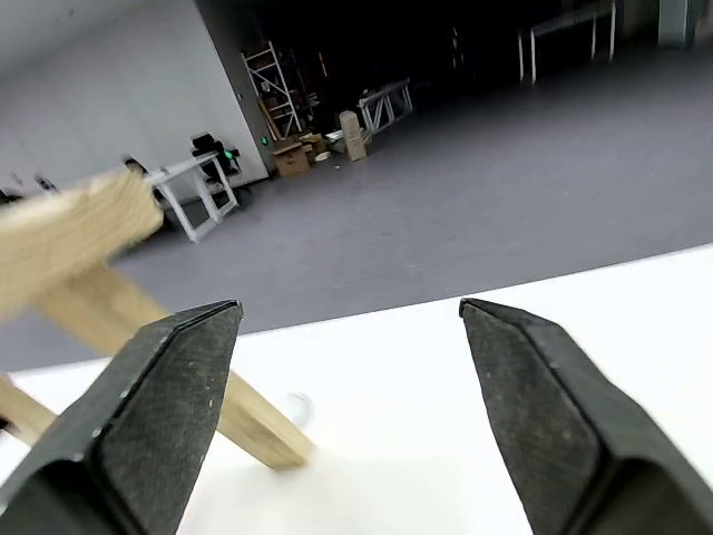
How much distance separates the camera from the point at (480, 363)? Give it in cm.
9.0
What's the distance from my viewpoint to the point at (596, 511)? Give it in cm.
5.3
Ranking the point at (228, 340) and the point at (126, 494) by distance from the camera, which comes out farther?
point at (228, 340)
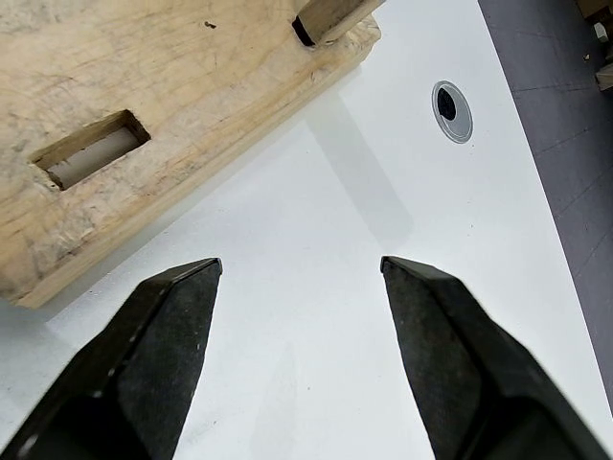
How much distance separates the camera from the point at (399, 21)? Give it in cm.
24.5
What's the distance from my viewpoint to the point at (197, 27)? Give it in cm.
12.6
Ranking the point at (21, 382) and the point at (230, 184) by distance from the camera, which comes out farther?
point at (230, 184)
